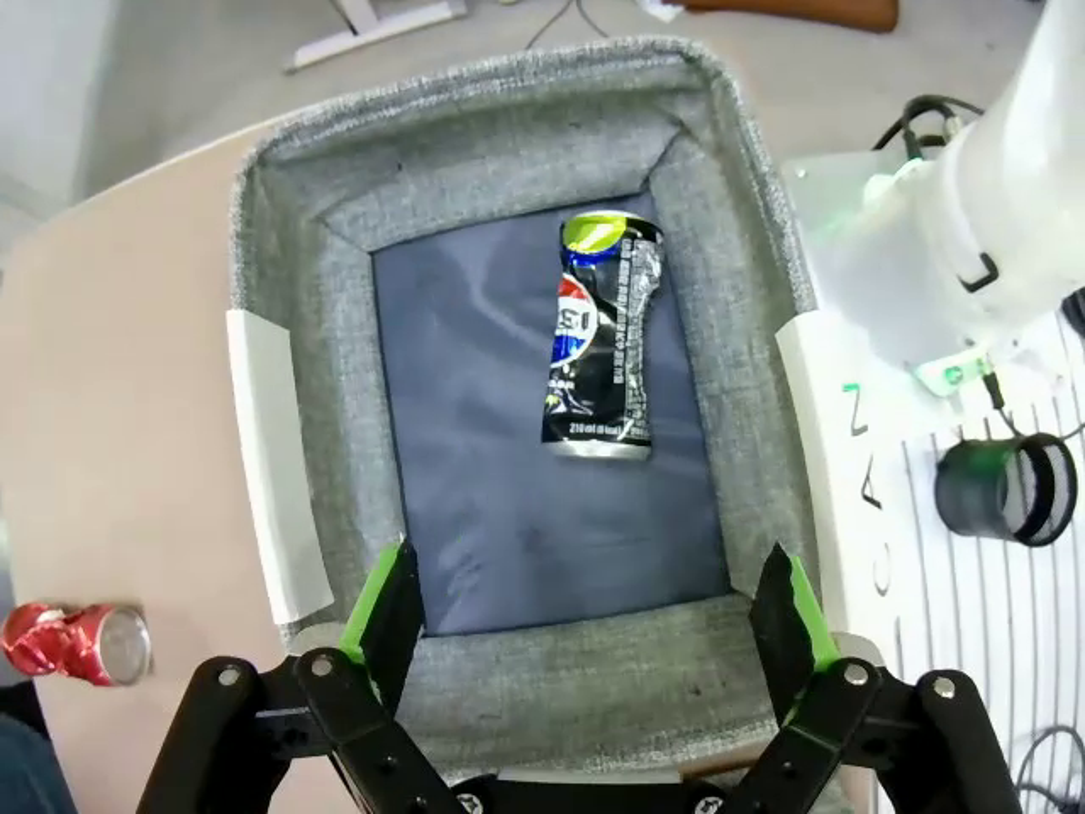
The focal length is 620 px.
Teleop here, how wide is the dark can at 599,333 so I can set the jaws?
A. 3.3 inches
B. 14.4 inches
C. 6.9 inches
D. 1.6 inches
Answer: D. 1.6 inches
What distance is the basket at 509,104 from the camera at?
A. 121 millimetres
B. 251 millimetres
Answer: B. 251 millimetres
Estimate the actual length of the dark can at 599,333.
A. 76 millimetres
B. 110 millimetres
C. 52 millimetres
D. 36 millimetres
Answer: B. 110 millimetres
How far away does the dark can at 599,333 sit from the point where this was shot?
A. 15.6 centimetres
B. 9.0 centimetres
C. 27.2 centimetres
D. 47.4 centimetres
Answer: C. 27.2 centimetres
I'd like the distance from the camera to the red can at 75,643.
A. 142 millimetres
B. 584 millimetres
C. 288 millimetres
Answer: C. 288 millimetres
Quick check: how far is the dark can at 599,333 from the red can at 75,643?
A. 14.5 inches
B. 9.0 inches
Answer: A. 14.5 inches
